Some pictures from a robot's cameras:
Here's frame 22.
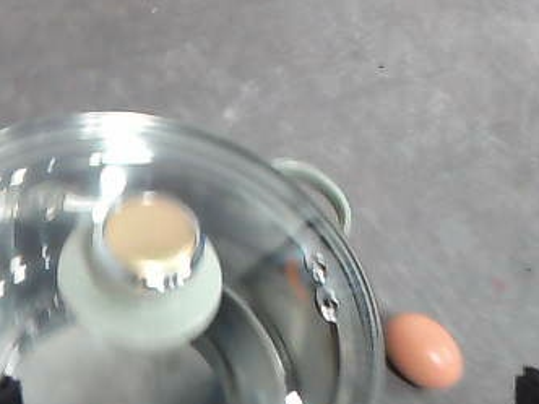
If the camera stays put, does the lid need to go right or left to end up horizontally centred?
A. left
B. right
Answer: B. right
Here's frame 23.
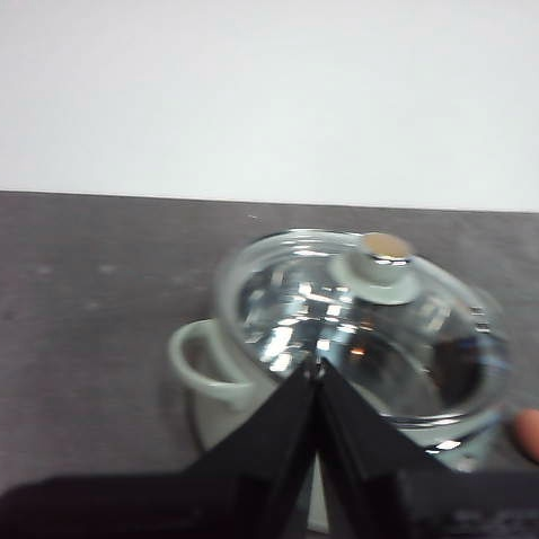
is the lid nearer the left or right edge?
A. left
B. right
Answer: B. right
